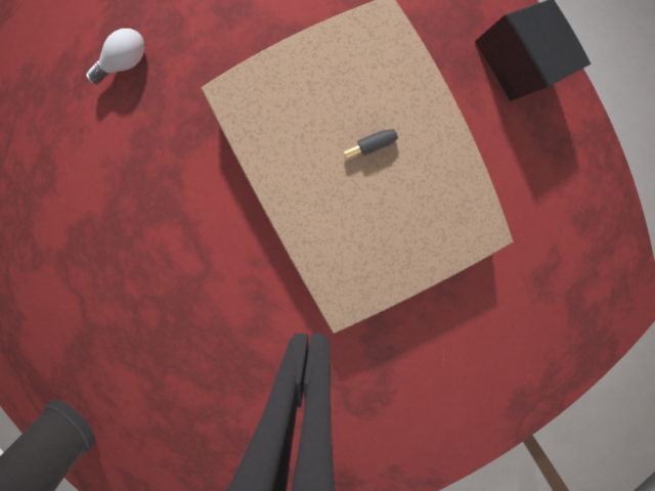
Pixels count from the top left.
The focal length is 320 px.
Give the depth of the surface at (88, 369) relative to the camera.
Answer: 285 mm, roughly.
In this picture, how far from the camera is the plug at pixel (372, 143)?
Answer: It's roughly 182 mm from the lens.
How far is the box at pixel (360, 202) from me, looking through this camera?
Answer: 200 mm or so.
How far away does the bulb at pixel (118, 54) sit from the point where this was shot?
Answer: Somewhere near 185 mm.
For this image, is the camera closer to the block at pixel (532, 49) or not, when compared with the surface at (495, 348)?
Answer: Yep.
